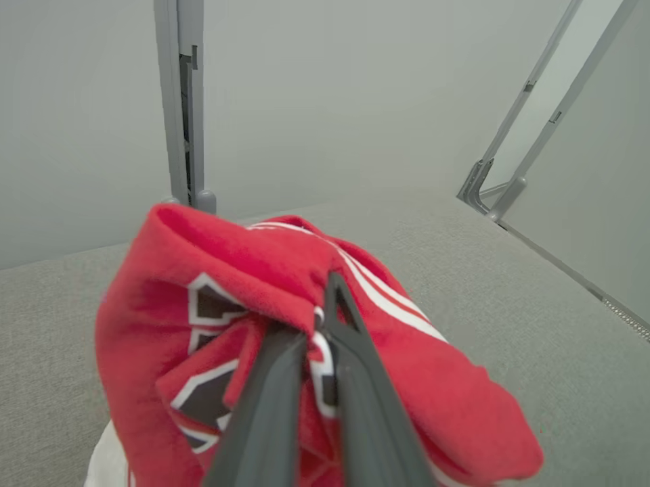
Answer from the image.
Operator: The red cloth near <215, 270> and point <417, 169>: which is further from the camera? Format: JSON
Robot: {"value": "point <417, 169>"}
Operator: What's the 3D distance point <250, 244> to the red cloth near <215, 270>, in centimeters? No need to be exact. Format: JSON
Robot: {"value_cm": 1}
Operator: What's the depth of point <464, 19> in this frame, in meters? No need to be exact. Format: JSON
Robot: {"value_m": 0.76}
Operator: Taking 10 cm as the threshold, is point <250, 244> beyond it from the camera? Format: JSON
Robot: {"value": false}
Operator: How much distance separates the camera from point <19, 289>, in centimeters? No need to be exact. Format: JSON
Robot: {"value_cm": 30}
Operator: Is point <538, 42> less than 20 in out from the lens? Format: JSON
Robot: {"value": false}
